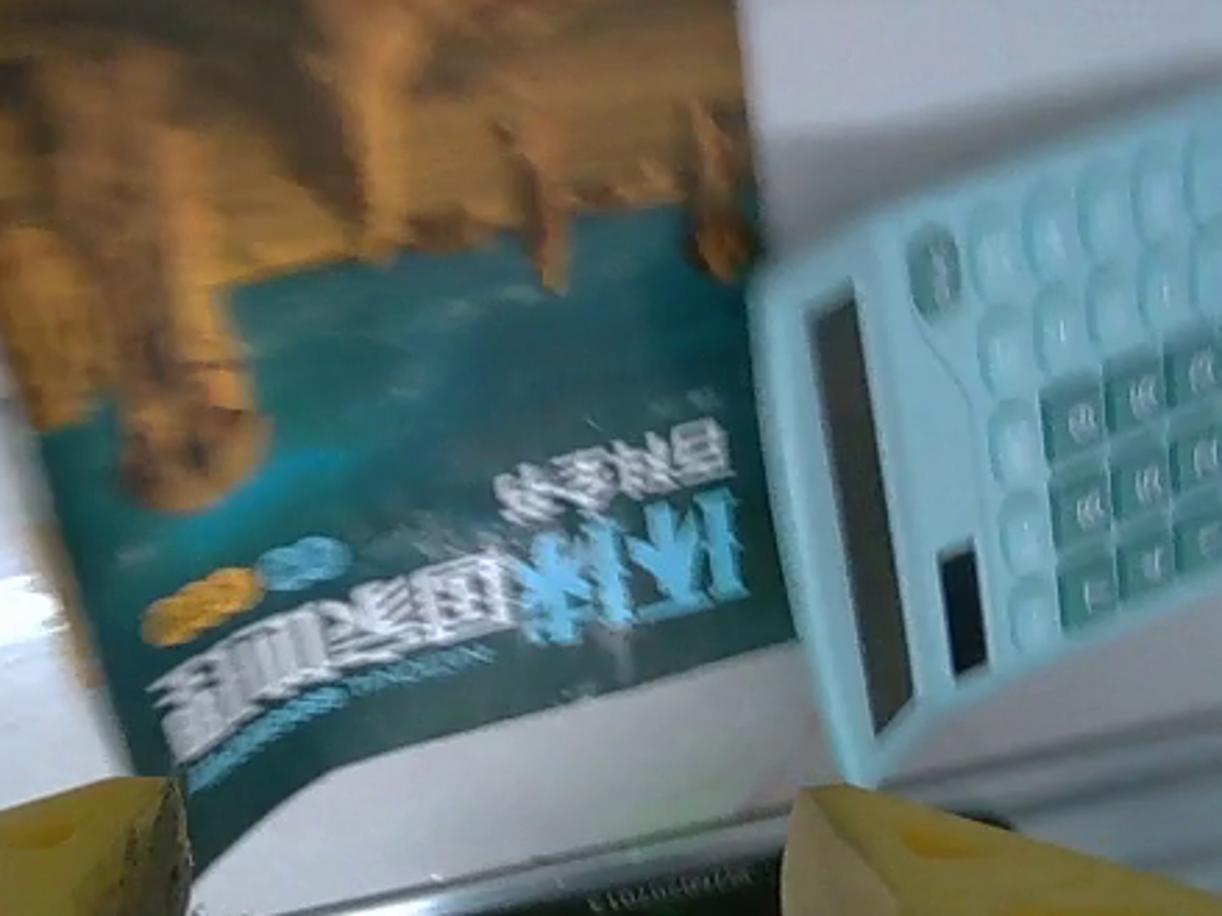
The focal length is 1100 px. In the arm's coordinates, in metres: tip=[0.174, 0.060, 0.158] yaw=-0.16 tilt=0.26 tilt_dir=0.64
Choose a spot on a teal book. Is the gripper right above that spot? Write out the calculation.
Teal book: pixel (421, 471)
Going straight down, the gripper lands at: (364, 428)
Gap right in the image ≈ 0.012 m
Gap up in the image ≈ -0.009 m
Image right, in the arm's axes = (cos(yaw), sin(yaw)) = (cos(-0.16), sin(-0.16)) = (0.987, -0.159)
Image up, in the arm's axes = (-sin(yaw), cos(yaw)) = (0.159, 0.987)
Move = gap right * image right + gap up * image up = 0.012 * (0.987, -0.159) + (-0.009) * (0.159, 0.987) = (0.010, -0.011) m
New position = tip + move = (0.174, 0.060) + (0.010, -0.011) = (0.184, 0.049) m
Distance to move = sqrt(0.010^2 + (-0.011)^2) = 0.015 m
Lined up (within 0.02 m)? 0.015 < 0.02, so yes
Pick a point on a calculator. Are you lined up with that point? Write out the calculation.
Calculator: pixel (1048, 416)
Going straight down, the gripper lands at: (364, 428)
Gap right in the image ≈ 0.148 m
Gap up in the image ≈ -0.001 m
Image right, in the arm's axes = (cos(yaw), sin(yaw)) = (cos(-0.16), sin(-0.16)) = (0.987, -0.159)
Image up, in the arm's axes = (-sin(yaw), cos(yaw)) = (0.159, 0.987)
Move = gap right * image right + gap up * image up = 0.148 * (0.987, -0.159) + (-0.001) * (0.159, 0.987) = (0.146, -0.025) m
New position = tip + move = (0.174, 0.060) + (0.146, -0.025) = (0.320, 0.035) m
Distance to move = sqrt(0.146^2 + (-0.025)^2) = 0.148 m
Lined up (within 0.02 m)? 0.148 >= 0.02, so no
